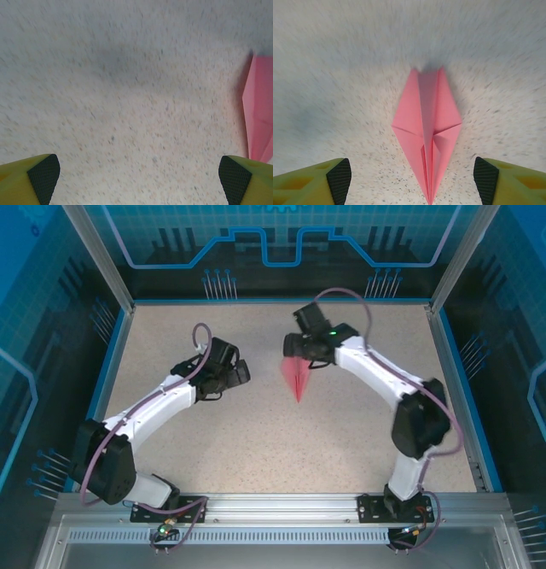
The plane at [259, 111] is located 25 cm from the end effector's fingertips.
